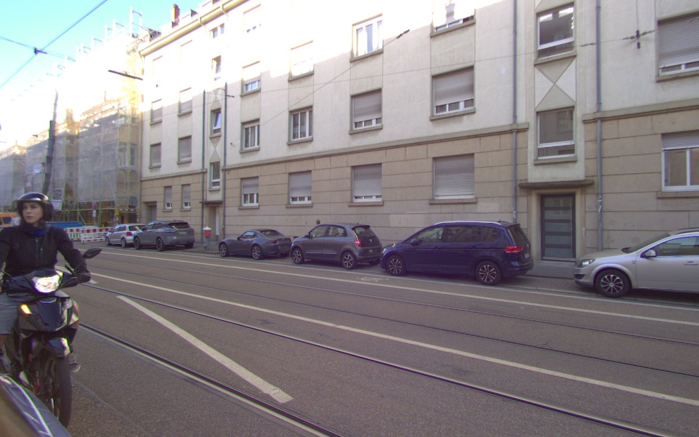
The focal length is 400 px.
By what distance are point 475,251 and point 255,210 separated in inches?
582

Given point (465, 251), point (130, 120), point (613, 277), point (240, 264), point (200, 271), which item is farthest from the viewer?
point (130, 120)

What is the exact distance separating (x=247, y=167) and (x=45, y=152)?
30915 millimetres

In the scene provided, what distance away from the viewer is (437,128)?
1551 centimetres

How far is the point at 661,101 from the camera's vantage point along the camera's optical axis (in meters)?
11.3

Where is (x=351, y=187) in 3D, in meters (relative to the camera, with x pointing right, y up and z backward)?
(0.09, 1.36, -18.25)

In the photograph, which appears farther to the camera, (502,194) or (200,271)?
(502,194)

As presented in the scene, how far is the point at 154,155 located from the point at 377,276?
2492cm

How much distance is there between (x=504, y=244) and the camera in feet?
33.1

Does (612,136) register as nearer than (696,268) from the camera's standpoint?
No

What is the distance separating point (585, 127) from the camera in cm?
1241

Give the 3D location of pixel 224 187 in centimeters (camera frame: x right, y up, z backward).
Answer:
(-762, 182, -2418)

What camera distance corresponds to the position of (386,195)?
667 inches

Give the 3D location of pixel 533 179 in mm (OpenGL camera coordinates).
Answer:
(6210, 1293, -13370)

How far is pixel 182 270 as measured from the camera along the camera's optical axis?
12552mm

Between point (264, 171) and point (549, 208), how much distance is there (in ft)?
47.2

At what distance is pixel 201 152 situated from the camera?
2595cm

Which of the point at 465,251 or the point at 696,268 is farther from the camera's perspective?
the point at 465,251

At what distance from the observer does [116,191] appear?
3411 cm

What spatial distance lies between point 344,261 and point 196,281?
514cm

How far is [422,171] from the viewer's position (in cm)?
1592

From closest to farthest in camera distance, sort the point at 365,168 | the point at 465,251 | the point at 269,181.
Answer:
the point at 465,251, the point at 365,168, the point at 269,181

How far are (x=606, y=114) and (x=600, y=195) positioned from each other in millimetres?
2380
